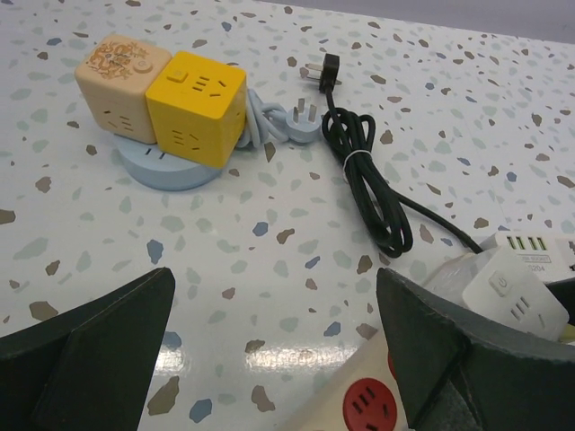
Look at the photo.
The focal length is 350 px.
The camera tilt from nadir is 33 degrees.
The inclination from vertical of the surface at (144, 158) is 80 degrees.
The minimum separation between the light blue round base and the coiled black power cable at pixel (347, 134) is 10.7 cm.
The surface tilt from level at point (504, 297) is 9 degrees.
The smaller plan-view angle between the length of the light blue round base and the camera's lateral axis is 10 degrees.
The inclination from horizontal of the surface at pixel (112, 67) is 4 degrees.
